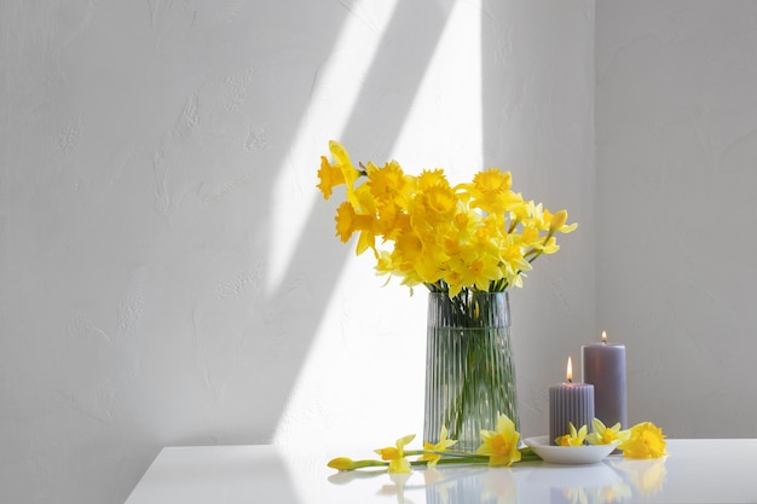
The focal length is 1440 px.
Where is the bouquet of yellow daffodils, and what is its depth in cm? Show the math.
Pixel: (441, 224)
Opposite edges: (321, 190), (553, 253)
Apparent size = √((553 − 321)² + (253 − 190)²) = 240 px
Real size ≈ 34.3 cm
Distance from the camera = focal length × real size / apparent size = 1440 × 34.3 / 240 = 205.8 cm
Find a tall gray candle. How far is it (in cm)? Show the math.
Pixel: (606, 380)
Opposite edges: (602, 332), (622, 428)
Apparent size = √((622 − 602)² + (428 − 332)²) = 98 px
Real size ≈ 14.3 cm
Distance from the camera = focal length × real size / apparent size = 1440 × 14.3 / 98 = 210.1 cm
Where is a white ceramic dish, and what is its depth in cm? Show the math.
Pixel: (568, 451)
Opposite edges: (524, 441), (611, 452)
Apparent size = √((611 − 524)² + (452 − 441)²) = 88 px
Real size ≈ 12.5 cm
Distance from the camera = focal length × real size / apparent size = 1440 × 12.5 / 88 = 204.5 cm
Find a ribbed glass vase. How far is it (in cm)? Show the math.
Pixel: (468, 366)
Opposite edges: (464, 450), (472, 291)
Apparent size = √((472 − 464)² + (450 − 291)²) = 159 px
Real size ≈ 23.1 cm
Distance from the camera = focal length × real size / apparent size = 1440 × 23.1 / 159 = 209.2 cm
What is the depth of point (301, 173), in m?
2.303
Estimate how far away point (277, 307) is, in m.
2.287
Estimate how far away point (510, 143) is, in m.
2.485
